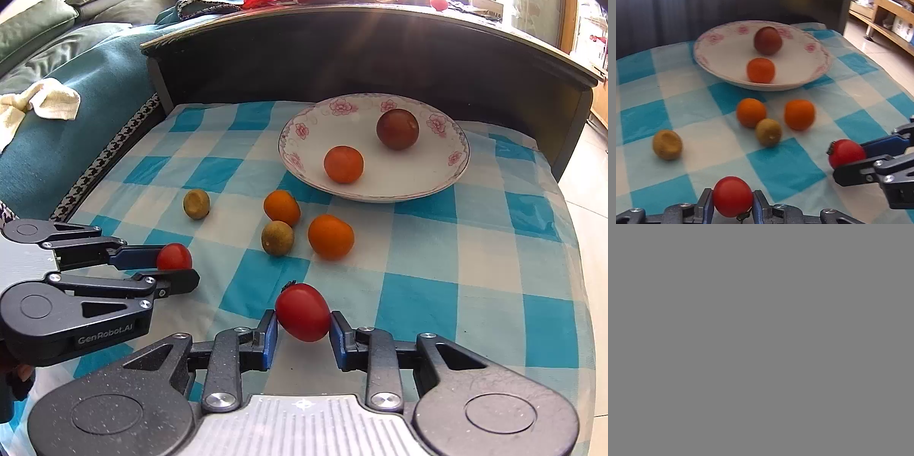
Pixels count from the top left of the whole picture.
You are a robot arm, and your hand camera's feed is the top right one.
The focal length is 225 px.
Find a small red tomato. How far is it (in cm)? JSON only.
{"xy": [733, 196], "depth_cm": 13.7}
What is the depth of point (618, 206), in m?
0.17
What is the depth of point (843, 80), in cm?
28.4
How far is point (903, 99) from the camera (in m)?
0.26
